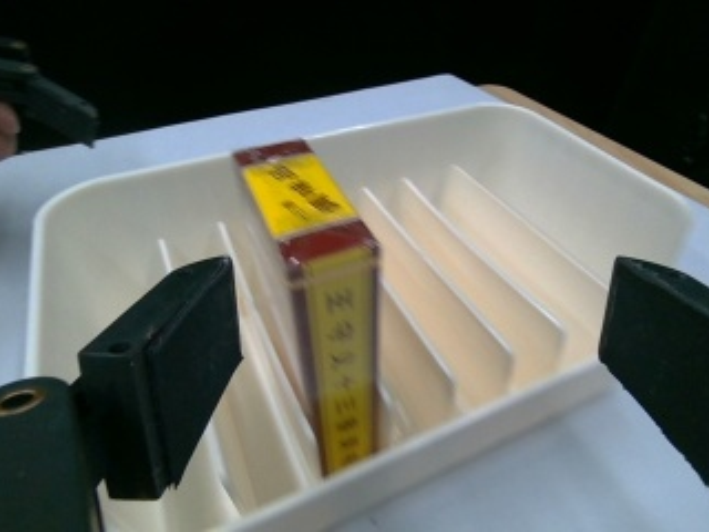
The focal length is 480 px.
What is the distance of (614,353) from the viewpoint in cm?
9.4

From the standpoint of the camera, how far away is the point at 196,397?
81 millimetres

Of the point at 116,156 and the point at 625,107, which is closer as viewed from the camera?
the point at 116,156

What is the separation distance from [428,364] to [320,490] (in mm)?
55

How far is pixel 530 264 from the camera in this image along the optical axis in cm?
22.5

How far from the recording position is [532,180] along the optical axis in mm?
257

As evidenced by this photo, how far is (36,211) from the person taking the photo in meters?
0.354

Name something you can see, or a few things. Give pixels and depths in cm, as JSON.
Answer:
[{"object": "yellow box", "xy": [324, 302], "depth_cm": 12.0}]

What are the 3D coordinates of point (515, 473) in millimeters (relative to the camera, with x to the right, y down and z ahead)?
(67, 87, 198)

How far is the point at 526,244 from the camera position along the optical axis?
22.6cm

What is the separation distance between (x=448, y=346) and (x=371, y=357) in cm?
7.0

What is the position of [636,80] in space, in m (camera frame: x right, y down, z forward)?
(0.701, -0.459, 1.153)

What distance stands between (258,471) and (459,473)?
8.2cm

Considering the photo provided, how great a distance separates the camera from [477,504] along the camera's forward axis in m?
0.189

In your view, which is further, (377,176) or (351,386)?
(377,176)

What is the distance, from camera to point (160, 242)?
21.8cm

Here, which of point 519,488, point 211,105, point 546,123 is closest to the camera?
point 519,488

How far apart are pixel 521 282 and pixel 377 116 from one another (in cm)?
28.0
